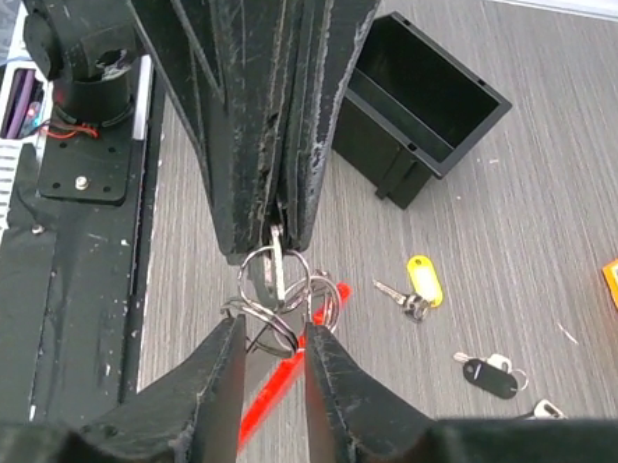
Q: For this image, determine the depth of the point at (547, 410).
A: 45.4 centimeters
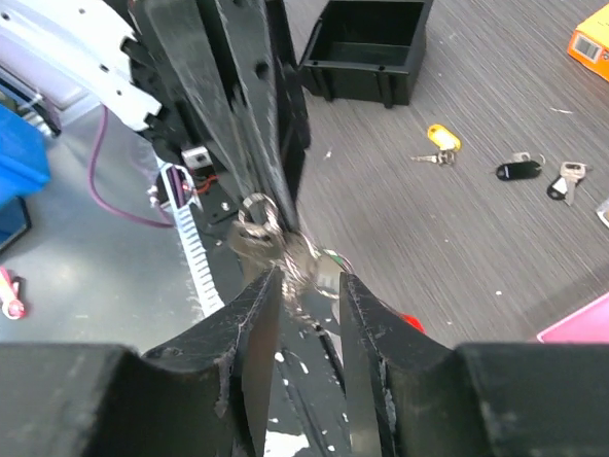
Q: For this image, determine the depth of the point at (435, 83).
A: 54.2 centimeters
